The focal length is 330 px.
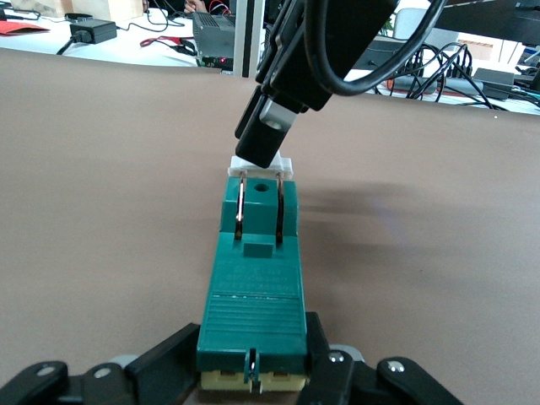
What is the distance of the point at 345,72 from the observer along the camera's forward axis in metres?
0.153

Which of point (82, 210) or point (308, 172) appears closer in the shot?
point (82, 210)

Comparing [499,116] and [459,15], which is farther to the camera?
[459,15]

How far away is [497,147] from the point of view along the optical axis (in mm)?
429

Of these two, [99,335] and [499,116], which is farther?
[499,116]

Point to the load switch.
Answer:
(253, 278)

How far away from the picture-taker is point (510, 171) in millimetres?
368

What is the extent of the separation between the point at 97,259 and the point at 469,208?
0.296 metres

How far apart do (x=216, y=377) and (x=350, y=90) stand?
0.422ft

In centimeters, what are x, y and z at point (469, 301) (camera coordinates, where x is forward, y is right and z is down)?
(19.8, 12.0, 5.8)

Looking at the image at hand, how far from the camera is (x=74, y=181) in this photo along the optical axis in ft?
0.809

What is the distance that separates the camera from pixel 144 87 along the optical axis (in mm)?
440

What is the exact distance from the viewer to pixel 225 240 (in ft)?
0.548

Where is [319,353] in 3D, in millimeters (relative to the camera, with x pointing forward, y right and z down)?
(121, 17, 55)

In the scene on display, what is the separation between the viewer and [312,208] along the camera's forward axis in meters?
0.258

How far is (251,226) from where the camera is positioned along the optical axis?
0.170m

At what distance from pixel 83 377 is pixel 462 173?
0.371 meters

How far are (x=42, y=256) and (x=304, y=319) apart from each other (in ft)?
0.502
